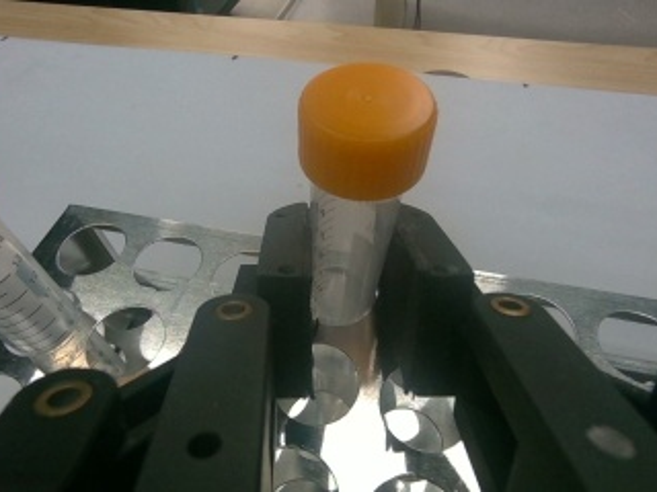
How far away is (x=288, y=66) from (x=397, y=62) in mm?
92

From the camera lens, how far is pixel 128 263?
11.9 centimetres

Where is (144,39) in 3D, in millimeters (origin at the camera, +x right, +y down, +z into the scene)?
(-161, -181, 383)

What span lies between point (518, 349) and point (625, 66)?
1.211 ft

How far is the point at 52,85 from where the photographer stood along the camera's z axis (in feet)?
1.006

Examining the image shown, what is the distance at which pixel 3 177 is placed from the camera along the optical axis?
0.250 m

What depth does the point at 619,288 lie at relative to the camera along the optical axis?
0.645 feet

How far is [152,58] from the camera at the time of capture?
32.4 centimetres

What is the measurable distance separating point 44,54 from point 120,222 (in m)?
0.294

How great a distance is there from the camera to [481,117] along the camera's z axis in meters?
0.272

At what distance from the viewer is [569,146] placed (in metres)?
0.254

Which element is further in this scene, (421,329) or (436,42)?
(436,42)

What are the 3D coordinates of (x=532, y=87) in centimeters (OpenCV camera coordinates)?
(13.2, -10.3, 29.1)

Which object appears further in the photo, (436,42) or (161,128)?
(436,42)

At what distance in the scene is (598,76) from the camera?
0.333m

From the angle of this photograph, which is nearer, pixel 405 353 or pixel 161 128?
pixel 405 353

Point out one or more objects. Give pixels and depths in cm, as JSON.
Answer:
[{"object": "orange cap", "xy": [362, 154], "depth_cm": 5.8}, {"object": "metal rack", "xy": [598, 324], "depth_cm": 9.7}]

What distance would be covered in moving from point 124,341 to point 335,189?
64 millimetres
